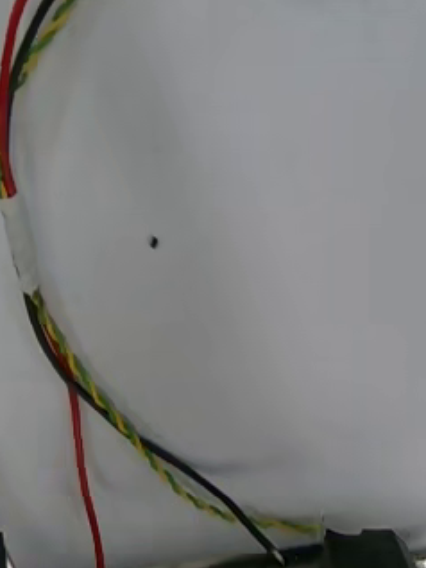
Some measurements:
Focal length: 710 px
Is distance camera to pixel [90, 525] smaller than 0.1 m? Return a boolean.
false
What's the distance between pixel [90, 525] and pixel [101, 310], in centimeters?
6.5 cm
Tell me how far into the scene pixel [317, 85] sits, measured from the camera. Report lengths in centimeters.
14.1 cm
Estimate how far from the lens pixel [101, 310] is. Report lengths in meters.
0.166 m
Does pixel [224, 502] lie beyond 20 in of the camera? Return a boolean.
false
